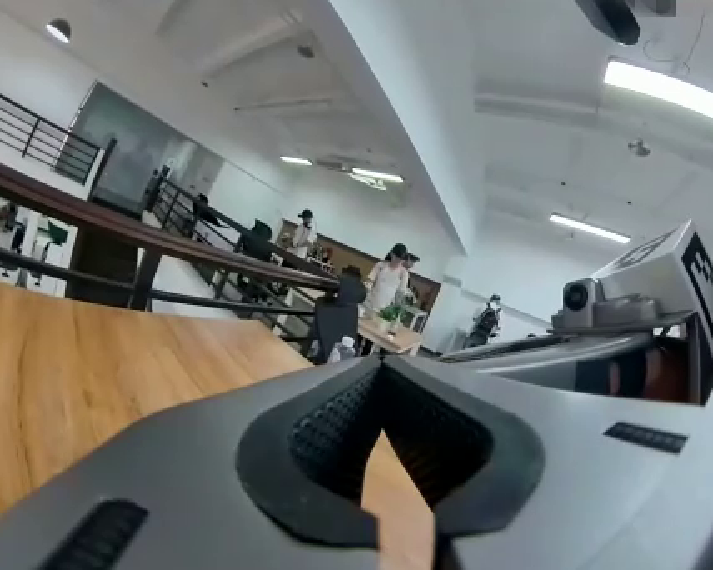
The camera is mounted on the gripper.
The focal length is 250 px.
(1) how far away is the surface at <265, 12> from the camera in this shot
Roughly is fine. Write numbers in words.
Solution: One hundred seventy centimetres.
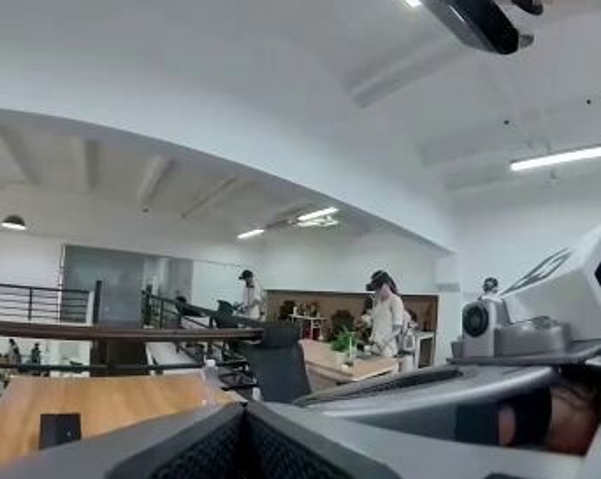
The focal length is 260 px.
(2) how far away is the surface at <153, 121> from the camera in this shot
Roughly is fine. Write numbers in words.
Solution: One hundred twenty-four centimetres.
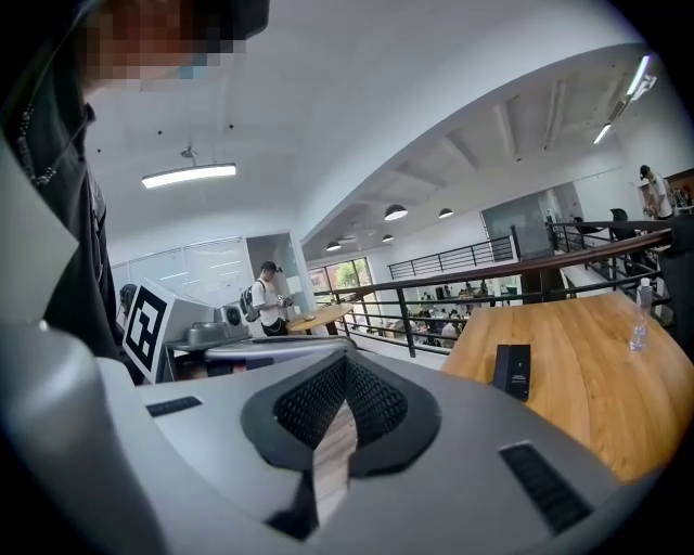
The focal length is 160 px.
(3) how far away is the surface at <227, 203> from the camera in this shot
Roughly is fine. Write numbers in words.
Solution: Two hundred eight centimetres.
